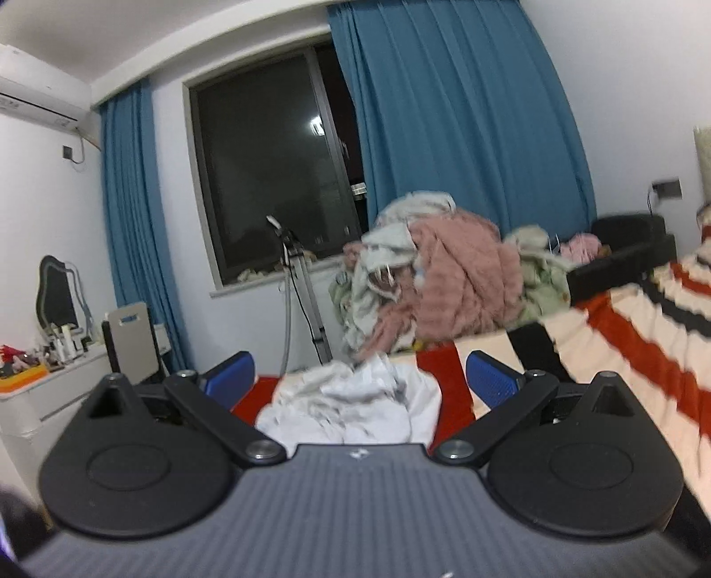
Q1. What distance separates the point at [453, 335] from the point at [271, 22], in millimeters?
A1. 2107

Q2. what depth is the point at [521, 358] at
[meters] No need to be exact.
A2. 0.59

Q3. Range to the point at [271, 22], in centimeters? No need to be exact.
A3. 160

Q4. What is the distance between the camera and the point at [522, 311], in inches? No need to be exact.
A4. 48

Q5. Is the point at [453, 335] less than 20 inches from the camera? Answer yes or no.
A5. no

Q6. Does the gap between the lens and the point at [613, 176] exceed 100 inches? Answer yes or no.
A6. no

